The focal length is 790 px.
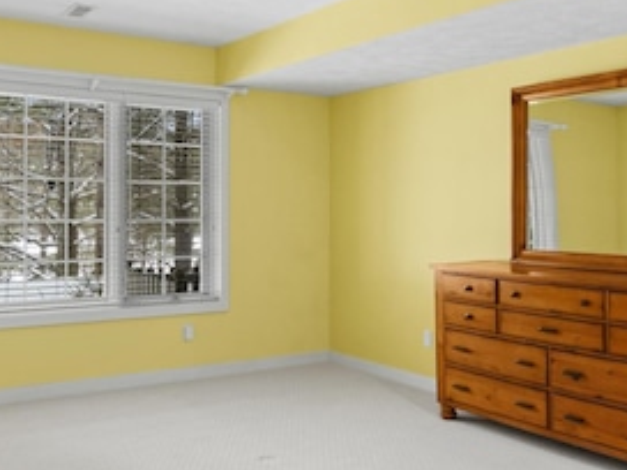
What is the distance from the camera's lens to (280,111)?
6.23 m

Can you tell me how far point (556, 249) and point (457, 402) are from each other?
1.07m

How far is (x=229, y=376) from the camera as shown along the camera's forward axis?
5.95 m

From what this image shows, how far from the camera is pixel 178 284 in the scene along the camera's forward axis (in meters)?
5.90

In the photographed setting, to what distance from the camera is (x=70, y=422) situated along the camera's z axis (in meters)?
4.68

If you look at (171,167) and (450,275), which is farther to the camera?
(171,167)

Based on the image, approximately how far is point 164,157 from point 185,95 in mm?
480

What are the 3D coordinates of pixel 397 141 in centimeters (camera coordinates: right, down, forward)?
(63, -69, 582)

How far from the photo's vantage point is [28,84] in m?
5.15

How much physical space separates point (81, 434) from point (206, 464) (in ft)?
3.00

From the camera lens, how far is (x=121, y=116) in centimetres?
552

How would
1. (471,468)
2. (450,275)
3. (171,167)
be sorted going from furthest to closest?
(171,167) → (450,275) → (471,468)

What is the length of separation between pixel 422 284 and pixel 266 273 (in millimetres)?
1284

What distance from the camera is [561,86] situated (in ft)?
14.7

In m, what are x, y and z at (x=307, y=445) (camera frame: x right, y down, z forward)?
(-0.03, 1.11, 4.22)

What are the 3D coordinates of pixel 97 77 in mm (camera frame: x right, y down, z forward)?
(-1466, -1079, 5370)

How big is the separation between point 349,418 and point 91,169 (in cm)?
243

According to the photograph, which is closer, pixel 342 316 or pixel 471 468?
pixel 471 468

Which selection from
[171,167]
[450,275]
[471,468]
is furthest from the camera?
[171,167]

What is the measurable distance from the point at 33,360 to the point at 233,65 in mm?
2452

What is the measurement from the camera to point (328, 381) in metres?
5.79

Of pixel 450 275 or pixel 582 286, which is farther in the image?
pixel 450 275

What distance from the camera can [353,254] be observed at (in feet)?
20.7
